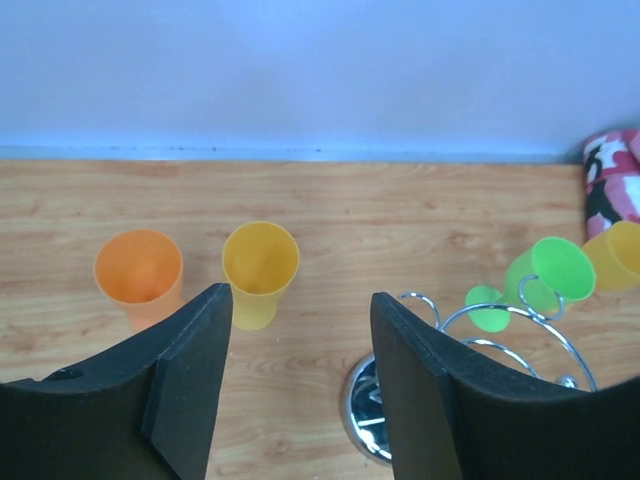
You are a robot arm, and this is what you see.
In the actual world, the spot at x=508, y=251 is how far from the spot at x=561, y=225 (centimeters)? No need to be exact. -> 13 cm
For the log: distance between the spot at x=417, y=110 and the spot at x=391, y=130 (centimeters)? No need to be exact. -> 6 cm
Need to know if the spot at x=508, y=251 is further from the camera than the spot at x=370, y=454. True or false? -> true
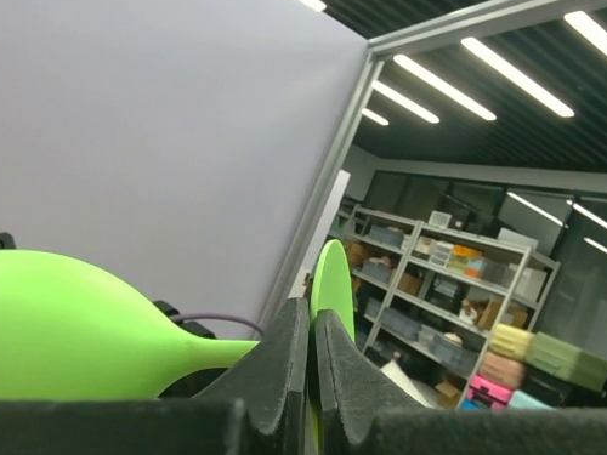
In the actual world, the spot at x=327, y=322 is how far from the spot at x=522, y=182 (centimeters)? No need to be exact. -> 524 cm
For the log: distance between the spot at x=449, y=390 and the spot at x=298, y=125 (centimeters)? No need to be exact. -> 400 cm
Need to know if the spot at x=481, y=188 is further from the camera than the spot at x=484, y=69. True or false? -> true
